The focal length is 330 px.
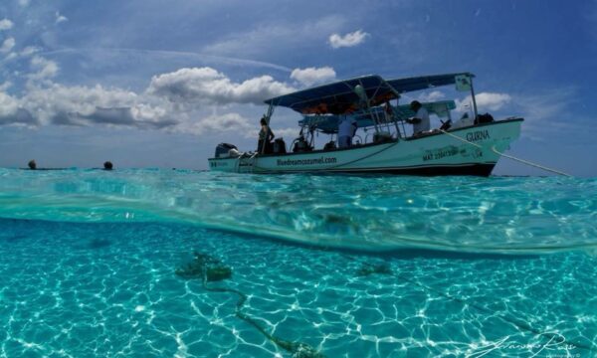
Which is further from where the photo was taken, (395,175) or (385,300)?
(395,175)

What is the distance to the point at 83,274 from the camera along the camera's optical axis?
599cm

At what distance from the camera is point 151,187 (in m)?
12.8

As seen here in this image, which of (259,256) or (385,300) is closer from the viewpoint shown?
(385,300)

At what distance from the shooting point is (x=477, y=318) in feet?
14.9

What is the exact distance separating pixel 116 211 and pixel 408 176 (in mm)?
10986

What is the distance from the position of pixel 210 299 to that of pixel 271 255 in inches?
102

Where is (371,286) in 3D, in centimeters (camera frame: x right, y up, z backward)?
(124, -183, -555)

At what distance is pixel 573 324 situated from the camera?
14.6 feet

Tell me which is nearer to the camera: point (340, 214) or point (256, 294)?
point (256, 294)

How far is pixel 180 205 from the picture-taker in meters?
10.1

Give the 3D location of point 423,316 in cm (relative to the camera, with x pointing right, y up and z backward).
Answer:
(174, -192, -457)

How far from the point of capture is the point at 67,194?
11789mm

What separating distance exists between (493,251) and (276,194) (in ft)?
20.2

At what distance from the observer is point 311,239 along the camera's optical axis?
333 inches

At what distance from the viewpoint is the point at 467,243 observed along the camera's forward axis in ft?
25.2

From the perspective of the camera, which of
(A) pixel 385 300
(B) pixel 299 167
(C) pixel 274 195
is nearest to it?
(A) pixel 385 300

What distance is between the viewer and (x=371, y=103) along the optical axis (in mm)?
16312

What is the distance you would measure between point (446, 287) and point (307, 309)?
2.56 m

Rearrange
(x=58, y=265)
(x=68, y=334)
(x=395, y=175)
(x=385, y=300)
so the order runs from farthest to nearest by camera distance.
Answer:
1. (x=395, y=175)
2. (x=58, y=265)
3. (x=385, y=300)
4. (x=68, y=334)

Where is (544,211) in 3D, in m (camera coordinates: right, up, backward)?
(6.20, -0.81, -8.23)

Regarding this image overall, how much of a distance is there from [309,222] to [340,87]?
338 inches

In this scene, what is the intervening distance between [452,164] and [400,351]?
35.8ft
